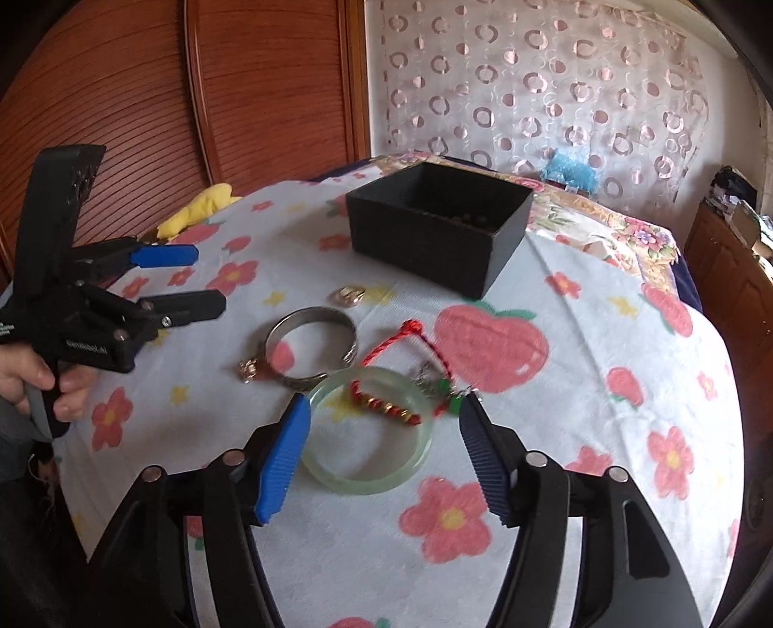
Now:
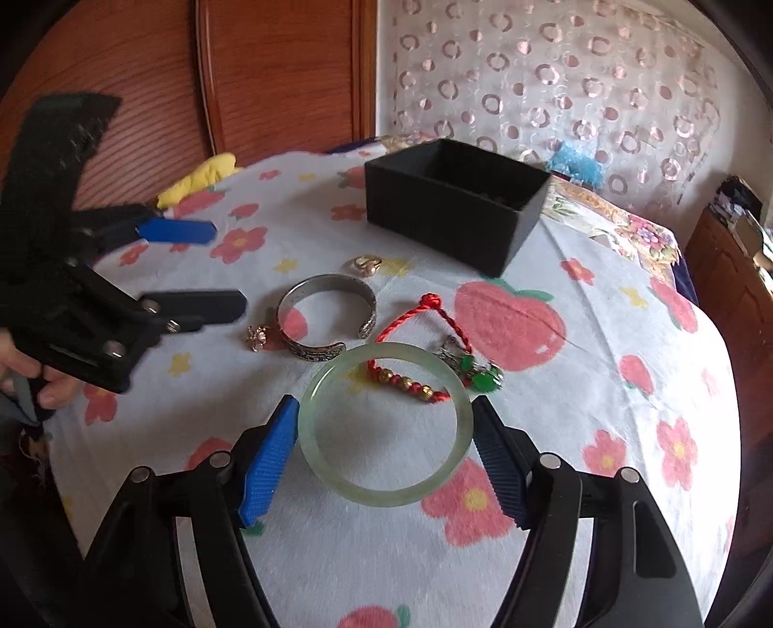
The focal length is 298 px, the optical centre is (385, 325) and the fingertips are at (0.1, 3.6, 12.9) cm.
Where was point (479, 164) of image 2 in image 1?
[461, 185]
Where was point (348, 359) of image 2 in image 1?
[333, 382]
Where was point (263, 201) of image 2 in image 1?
[255, 234]
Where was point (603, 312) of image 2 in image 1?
[589, 325]
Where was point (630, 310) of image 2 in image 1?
[618, 320]
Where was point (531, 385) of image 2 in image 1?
[510, 406]
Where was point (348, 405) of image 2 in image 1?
[330, 431]
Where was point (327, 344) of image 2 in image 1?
[311, 375]
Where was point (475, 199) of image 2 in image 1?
[451, 225]
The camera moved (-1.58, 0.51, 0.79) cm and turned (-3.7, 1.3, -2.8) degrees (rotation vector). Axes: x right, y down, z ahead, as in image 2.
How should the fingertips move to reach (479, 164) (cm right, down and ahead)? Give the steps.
Match in image 1: (461, 185)
Lens distortion: too large to triangulate
Estimated depth ≈ 25.5 cm
Right of the camera ≈ 9.4 cm
Down from the camera ≈ -16.1 cm
From the fingertips = (right, down, depth) - fingertips = (9.4, -16.1, 25.5) - (0.1, 3.6, 12.9) = (9.3, -19.7, 12.6) cm
Would the fingertips close on that exact spot? no
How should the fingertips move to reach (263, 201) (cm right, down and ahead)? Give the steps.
Match in image 1: (255, 234)
Lens distortion: too large to triangulate
Estimated depth ≈ 28.4 cm
Right of the camera ≈ -13.2 cm
Down from the camera ≈ -13.5 cm
From the fingertips = (right, down, depth) - fingertips = (-13.2, -13.5, 28.4) - (0.1, 3.6, 12.9) = (-13.3, -17.1, 15.5) cm
Would the fingertips close on that exact spot? no
